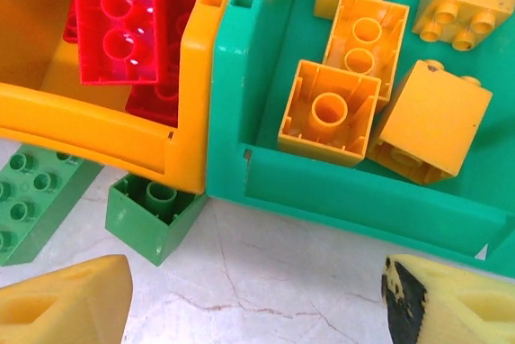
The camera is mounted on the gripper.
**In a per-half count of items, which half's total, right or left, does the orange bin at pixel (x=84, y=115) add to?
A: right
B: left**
B: left

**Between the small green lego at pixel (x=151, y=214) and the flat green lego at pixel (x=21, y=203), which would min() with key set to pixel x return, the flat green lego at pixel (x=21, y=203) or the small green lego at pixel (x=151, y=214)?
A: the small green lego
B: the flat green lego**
B: the flat green lego

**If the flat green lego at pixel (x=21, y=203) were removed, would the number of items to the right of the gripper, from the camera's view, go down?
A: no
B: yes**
A: no

